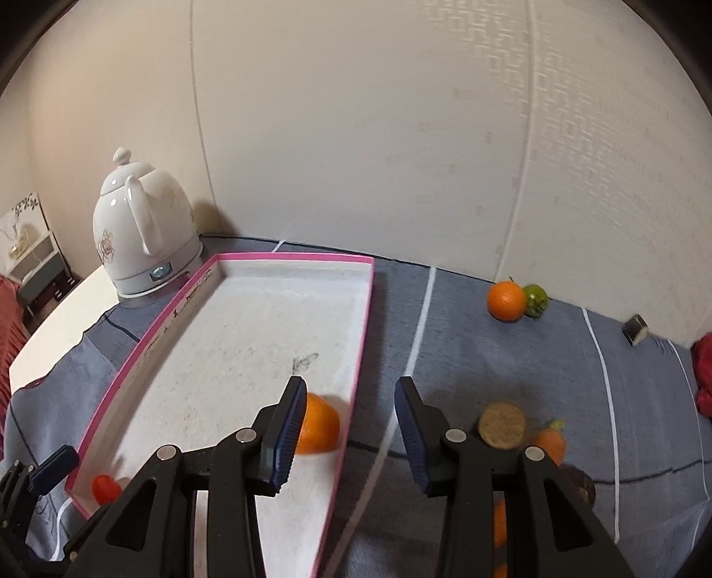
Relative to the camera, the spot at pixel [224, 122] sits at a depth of 0.255m.
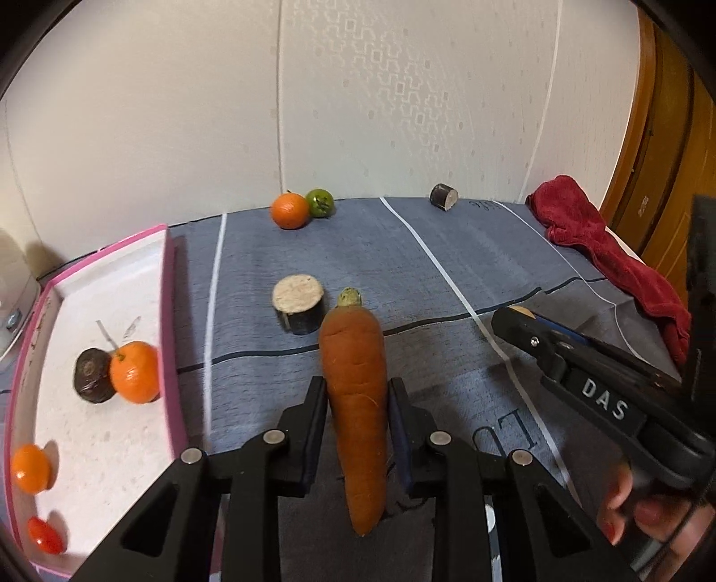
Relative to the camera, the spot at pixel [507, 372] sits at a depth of 0.168m.
